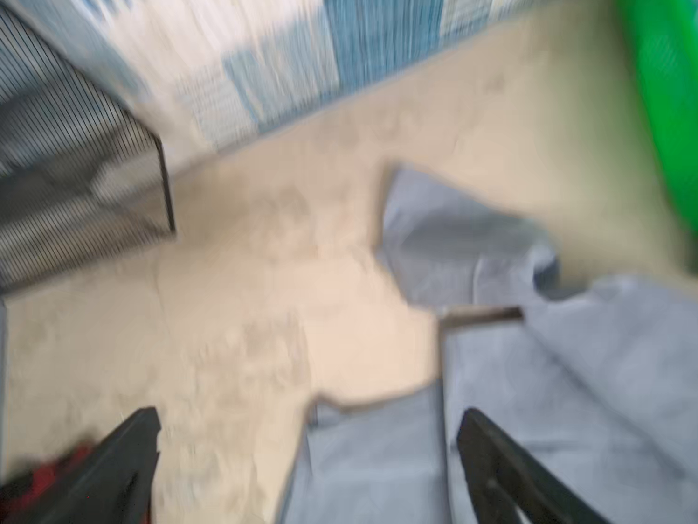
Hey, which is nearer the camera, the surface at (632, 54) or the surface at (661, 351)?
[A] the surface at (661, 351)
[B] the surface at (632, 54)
A
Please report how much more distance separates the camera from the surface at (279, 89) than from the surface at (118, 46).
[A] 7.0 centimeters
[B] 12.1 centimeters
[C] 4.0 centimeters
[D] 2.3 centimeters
B
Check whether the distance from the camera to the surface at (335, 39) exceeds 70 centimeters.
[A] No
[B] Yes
A
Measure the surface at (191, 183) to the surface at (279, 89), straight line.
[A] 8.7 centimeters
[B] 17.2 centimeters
B
